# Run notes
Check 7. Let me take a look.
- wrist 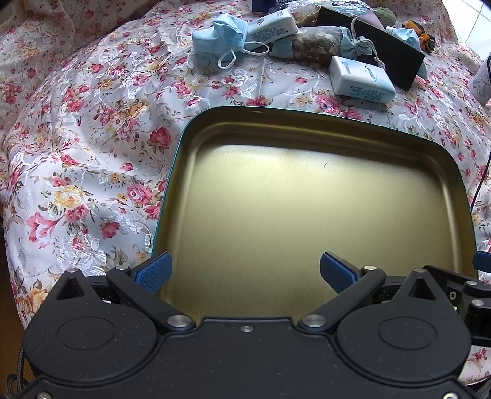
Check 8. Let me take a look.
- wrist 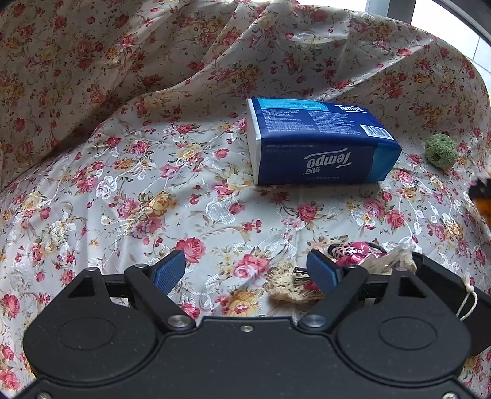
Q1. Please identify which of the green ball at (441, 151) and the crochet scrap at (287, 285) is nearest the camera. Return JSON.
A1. {"value": "crochet scrap"}

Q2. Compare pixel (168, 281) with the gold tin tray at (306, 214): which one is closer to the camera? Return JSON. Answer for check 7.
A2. {"value": "pixel (168, 281)"}

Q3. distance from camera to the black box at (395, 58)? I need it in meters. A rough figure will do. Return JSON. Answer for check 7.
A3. {"value_m": 0.22}

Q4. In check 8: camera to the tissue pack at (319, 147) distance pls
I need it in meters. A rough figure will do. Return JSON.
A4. {"value_m": 0.20}

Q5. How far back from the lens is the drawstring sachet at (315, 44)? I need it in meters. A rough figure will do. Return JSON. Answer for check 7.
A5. {"value_m": 0.23}

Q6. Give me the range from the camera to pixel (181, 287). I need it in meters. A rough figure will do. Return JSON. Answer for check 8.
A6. {"value_m": 0.16}

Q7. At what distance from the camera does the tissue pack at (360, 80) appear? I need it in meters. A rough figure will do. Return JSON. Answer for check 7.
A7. {"value_m": 0.20}

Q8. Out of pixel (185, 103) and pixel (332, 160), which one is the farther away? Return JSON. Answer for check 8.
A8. {"value": "pixel (185, 103)"}

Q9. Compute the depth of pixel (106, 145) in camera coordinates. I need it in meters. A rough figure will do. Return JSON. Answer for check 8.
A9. {"value_m": 0.27}

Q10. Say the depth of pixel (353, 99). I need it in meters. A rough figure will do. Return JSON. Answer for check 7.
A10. {"value_m": 0.23}

